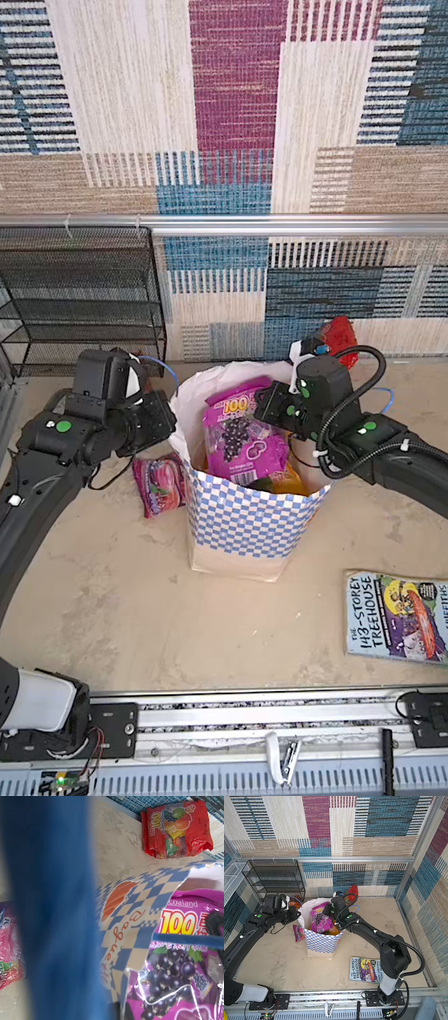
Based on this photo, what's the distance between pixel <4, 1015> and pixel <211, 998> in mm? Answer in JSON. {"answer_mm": 293}
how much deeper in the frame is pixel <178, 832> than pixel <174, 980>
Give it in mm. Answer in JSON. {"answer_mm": 263}
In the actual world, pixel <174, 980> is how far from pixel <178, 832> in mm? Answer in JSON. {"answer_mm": 379}
